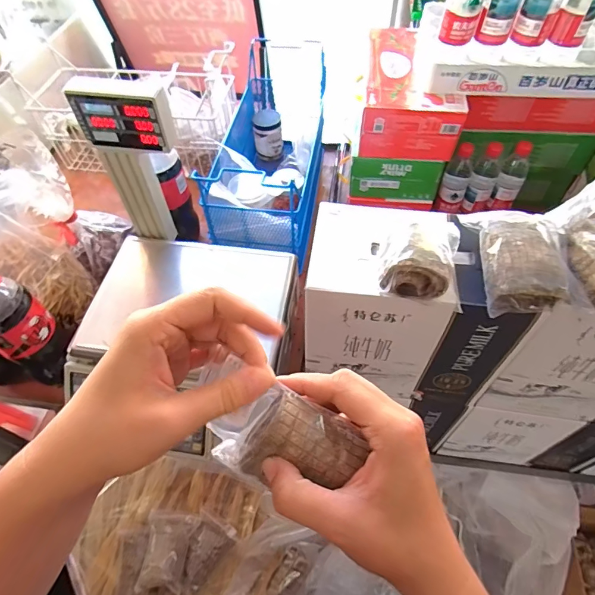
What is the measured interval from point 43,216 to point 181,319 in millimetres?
740

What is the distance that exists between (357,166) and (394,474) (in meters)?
0.771

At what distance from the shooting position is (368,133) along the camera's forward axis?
2.719 feet

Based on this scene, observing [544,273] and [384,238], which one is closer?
[544,273]

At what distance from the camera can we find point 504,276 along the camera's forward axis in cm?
36.7

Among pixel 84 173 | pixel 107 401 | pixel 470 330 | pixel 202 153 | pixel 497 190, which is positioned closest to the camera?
pixel 107 401

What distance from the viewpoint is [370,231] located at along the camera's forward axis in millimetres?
449

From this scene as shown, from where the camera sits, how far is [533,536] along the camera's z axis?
724 millimetres

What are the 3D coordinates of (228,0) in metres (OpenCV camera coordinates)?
(-0.211, -0.906, 1.244)

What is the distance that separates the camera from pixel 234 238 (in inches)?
35.21

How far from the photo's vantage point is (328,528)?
0.713 feet

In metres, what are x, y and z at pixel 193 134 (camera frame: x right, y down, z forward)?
(-0.270, -0.422, 1.053)

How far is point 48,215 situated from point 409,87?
2.515 ft

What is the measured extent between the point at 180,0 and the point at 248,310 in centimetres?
143.4

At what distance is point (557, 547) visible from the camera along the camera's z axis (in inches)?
27.47

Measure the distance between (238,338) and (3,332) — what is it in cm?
59.0

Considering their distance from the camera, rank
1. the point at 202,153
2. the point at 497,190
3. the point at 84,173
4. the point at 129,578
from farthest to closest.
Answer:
the point at 84,173, the point at 202,153, the point at 497,190, the point at 129,578

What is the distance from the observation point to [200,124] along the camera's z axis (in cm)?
103.2

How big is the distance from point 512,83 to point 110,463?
0.908 metres

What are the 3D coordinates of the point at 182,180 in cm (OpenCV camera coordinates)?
(-24.7, -25.1, 87.6)

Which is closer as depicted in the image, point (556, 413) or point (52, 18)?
point (556, 413)

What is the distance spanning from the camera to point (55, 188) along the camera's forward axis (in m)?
0.806

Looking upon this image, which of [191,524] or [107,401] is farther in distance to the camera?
[191,524]
